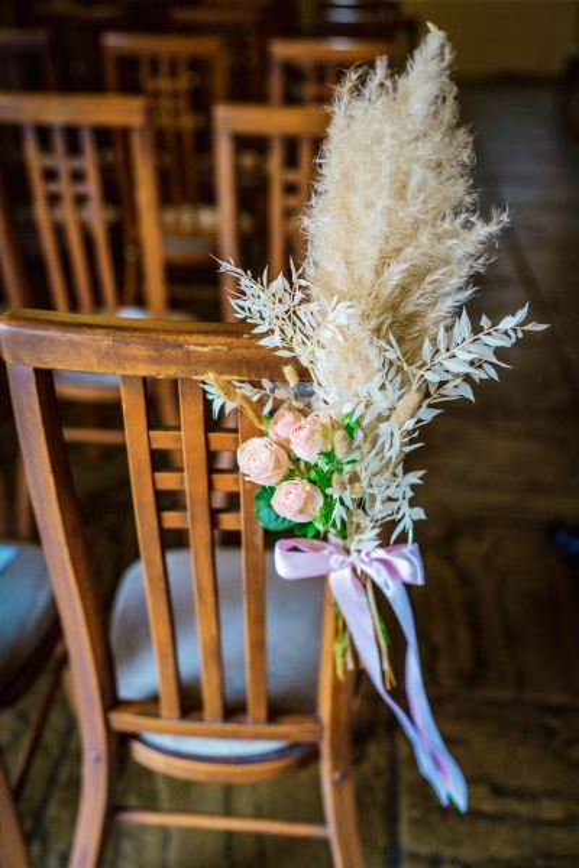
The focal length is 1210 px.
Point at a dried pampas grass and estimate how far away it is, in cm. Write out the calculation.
Location: (397, 201)
Endpoints: (403, 355), (429, 33)
Apparent size = √((429 − 403)² + (355 − 33)²) = 323 px
Actual size ≈ 29.9 cm
Distance from the camera = focal length × actual size ÷ apparent size = 1210 × 29.9 ÷ 323 = 112.0 cm
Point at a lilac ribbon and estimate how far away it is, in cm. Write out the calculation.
Location: (365, 640)
Endpoints: (333, 538), (463, 810)
Apparent size = √((463 − 333)² + (810 − 538)²) = 301 px
Actual size ≈ 32.3 cm
Distance from the camera = focal length × actual size ÷ apparent size = 1210 × 32.3 ÷ 301 = 129.8 cm
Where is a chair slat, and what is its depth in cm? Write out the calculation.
Location: (149, 544)
Endpoints: (129, 376), (172, 715)
Apparent size = √((172 − 129)² + (715 − 376)²) = 342 px
Actual size ≈ 38.2 cm
Distance from the camera = focal length × actual size ÷ apparent size = 1210 × 38.2 ÷ 342 = 135.2 cm
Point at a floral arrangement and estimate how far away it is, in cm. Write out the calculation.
Location: (374, 358)
Endpoints: (432, 33), (437, 792)
Apparent size = √((437 − 432)² + (792 − 33)²) = 759 px
Actual size ≈ 73.3 cm
Distance from the camera = focal length × actual size ÷ apparent size = 1210 × 73.3 ÷ 759 = 116.9 cm
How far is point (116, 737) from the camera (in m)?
1.530
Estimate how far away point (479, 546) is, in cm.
254.3
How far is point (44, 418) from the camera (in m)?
1.246
